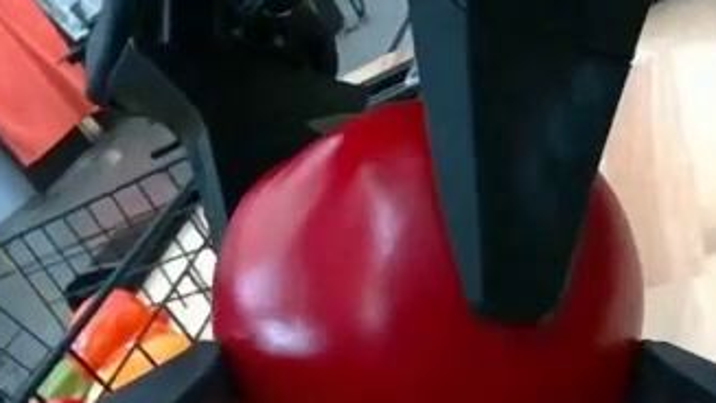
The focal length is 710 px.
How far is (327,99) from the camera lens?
0.570ft

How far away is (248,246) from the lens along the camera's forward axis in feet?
0.338

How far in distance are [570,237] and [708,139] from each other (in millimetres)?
320

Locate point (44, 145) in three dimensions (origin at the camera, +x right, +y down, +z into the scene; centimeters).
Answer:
(-243.0, -42.8, 555.0)

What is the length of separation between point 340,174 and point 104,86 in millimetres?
102

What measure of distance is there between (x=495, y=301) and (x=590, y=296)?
1.9cm

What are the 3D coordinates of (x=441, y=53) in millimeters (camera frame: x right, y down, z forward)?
(10, -18, 86)

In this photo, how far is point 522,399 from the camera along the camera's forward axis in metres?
0.089

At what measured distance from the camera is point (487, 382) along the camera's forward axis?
8.8 centimetres

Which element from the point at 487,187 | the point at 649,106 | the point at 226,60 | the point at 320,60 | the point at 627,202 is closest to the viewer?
the point at 487,187

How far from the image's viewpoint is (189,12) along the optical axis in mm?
163

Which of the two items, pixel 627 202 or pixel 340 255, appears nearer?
pixel 340 255

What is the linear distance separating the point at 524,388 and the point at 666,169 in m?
0.312

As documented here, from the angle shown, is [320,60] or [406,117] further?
[320,60]

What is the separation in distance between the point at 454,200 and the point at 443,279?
11 mm

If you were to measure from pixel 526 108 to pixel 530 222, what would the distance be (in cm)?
1.4

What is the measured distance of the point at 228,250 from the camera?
0.109 meters

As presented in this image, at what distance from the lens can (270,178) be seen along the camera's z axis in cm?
11.0

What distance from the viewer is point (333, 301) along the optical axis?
91 mm

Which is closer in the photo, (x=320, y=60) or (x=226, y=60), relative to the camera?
(x=226, y=60)

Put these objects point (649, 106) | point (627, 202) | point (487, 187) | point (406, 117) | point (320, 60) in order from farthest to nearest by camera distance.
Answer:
1. point (649, 106)
2. point (627, 202)
3. point (320, 60)
4. point (406, 117)
5. point (487, 187)

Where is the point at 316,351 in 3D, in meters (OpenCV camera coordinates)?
(-0.005, 0.019, 0.091)

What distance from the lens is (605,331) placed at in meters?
0.095
